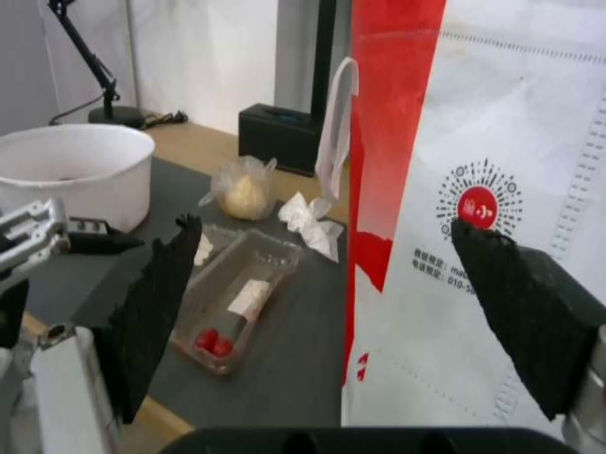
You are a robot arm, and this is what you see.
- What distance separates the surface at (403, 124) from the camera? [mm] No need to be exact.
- The camera is 206mm from the surface at (403, 124).
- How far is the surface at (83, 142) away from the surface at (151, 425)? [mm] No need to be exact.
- Roughly 459mm.
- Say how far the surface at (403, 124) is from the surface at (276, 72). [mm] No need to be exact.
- About 754mm apart.
